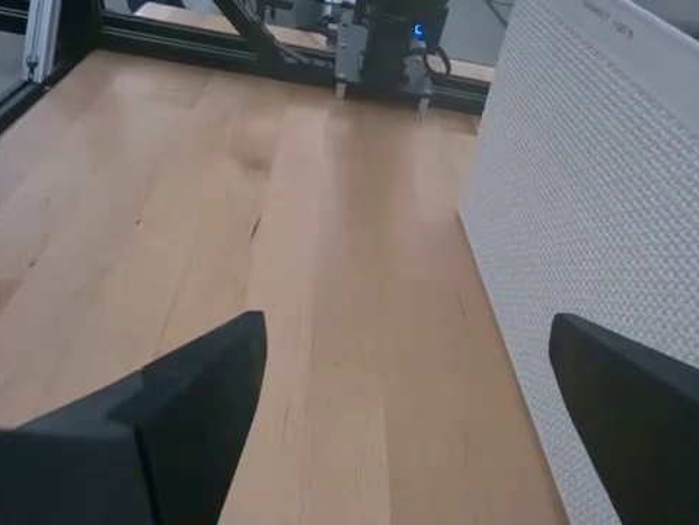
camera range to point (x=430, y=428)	28.4 centimetres
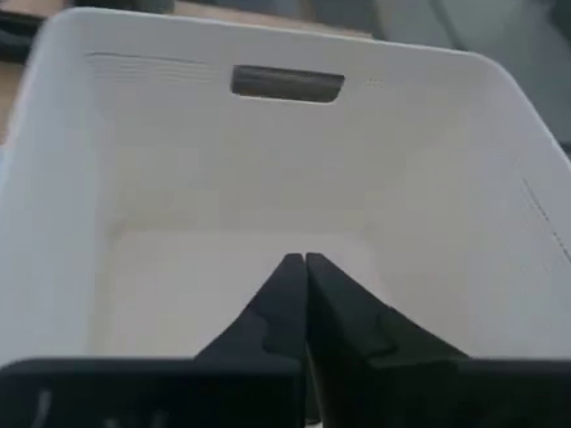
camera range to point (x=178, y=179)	34.9 centimetres
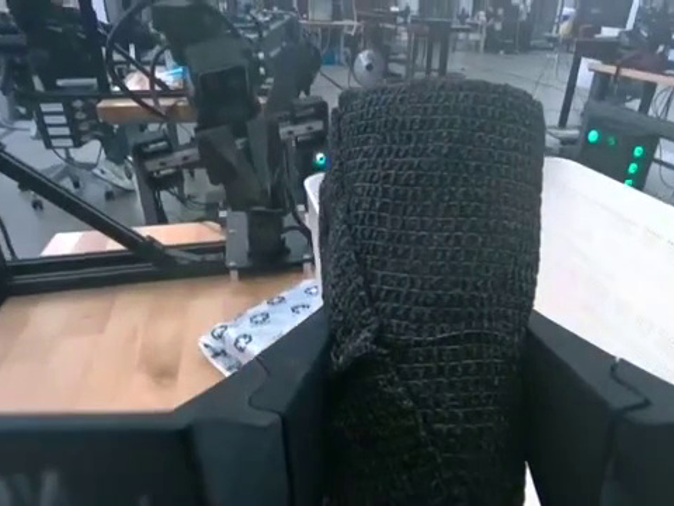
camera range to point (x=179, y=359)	53.5 centimetres
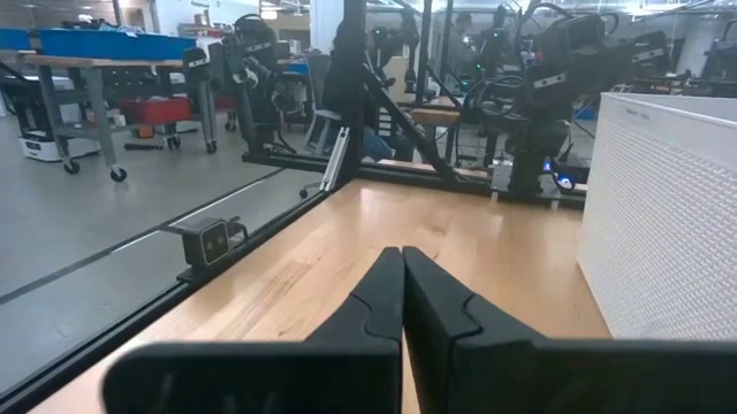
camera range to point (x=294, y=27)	434.7 centimetres
